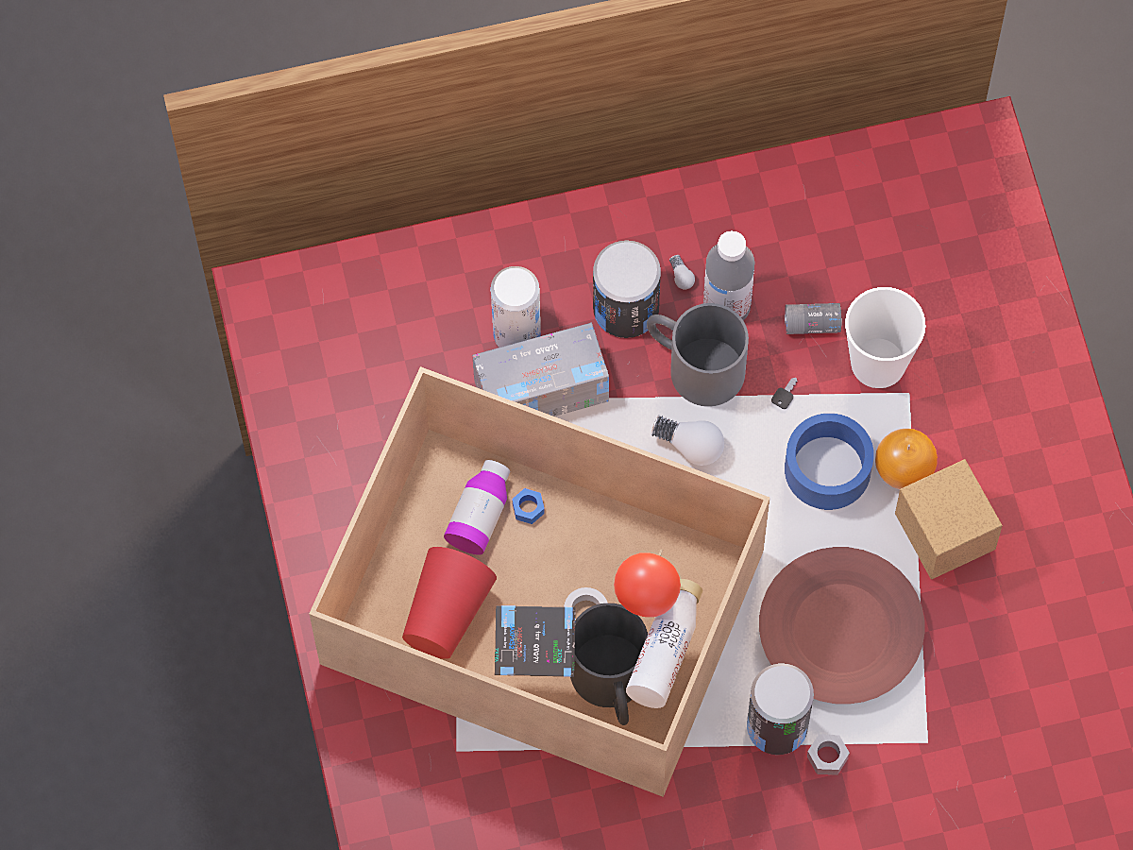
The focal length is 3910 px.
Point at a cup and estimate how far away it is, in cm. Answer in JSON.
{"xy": [446, 601], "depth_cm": 418.1}
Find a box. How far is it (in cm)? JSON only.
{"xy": [534, 640], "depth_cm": 410.3}
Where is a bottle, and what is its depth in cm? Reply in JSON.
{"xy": [479, 509], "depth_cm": 424.7}
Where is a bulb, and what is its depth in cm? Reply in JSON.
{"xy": [682, 273], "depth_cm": 437.9}
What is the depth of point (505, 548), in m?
4.28
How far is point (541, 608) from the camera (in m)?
4.11
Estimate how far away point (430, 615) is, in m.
4.18
